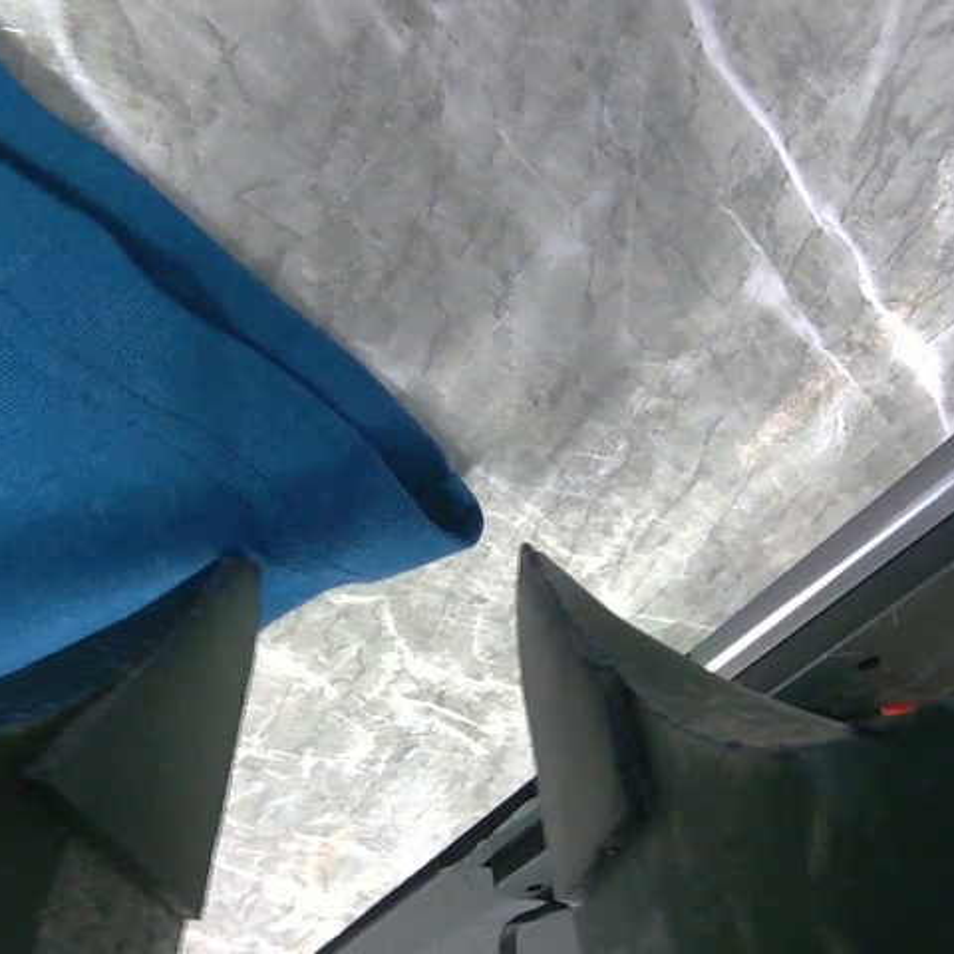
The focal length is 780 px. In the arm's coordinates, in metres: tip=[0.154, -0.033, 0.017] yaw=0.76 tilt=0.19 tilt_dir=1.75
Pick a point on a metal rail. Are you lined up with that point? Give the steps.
Metal rail: at (875, 547)
Spot straight below the gripper: (383, 547)
Gap right in the image ~ 0.115 m
Gap up in the image ~ -0.021 m
Image right, in the arm's axes = (cos(yaw), sin(yaw)) = (cos(0.76), sin(0.76)) = (0.725, 0.689)
Image up, in the arm's axes = (-sin(yaw), cos(yaw)) = (-0.689, 0.725)
Move = gap right * image right + gap up * image up = 0.115 * (0.725, 0.689) + (-0.021) * (-0.689, 0.725) = (0.098, 0.064) m
New position = tip + move = (0.154, -0.033) + (0.098, 0.064) = (0.252, 0.031) m
Distance to move = sqrt(0.098**2 + 0.064**2) = 0.117 m
Lined up (within 0.02 m)? 0.117 >= 0.02, so no
